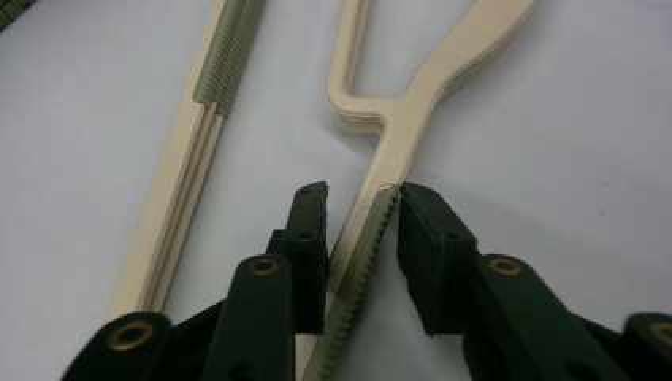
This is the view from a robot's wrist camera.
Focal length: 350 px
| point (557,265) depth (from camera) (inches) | 3.9 |
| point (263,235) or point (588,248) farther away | point (263,235) |
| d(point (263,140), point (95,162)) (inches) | 3.2 |
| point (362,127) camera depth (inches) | 4.9 |
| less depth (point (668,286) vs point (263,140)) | point (668,286) |
